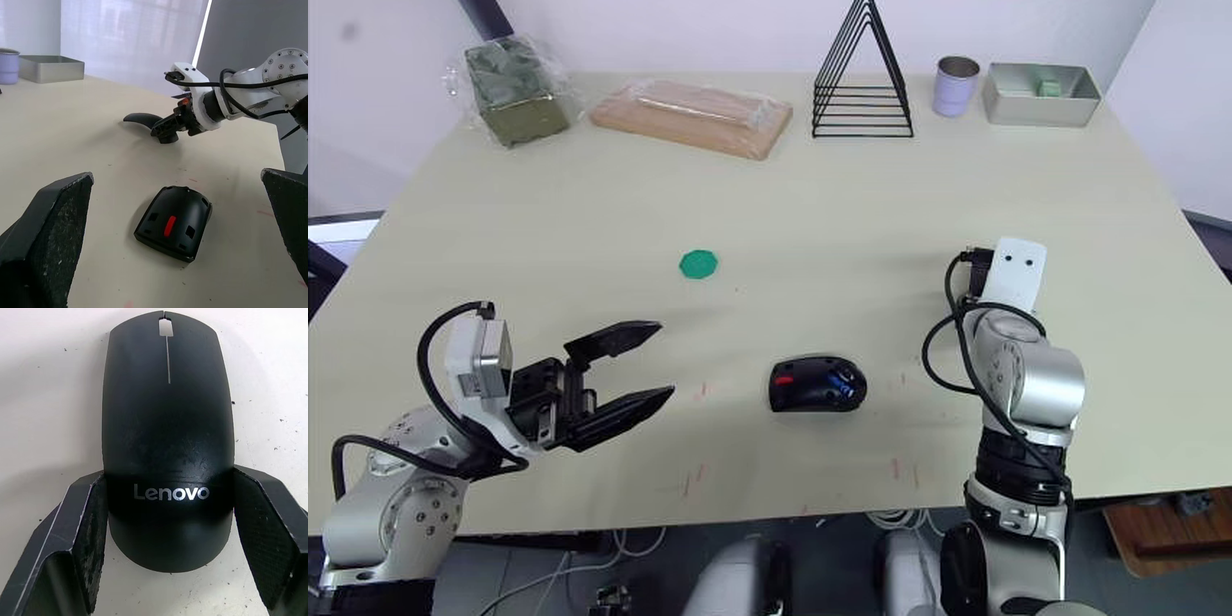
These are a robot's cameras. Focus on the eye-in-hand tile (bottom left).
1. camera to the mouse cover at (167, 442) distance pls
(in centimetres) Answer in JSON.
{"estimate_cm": 8.7}
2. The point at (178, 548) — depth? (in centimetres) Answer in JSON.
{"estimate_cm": 8.5}
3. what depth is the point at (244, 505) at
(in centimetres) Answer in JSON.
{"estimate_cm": 8.6}
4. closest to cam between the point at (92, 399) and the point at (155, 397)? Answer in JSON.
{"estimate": "point at (155, 397)"}
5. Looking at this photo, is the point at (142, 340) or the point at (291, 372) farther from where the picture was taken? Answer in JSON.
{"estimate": "point at (291, 372)"}
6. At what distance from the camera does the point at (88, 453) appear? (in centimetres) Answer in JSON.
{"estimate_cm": 11.3}
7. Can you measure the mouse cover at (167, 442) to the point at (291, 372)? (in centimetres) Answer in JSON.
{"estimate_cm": 10.1}
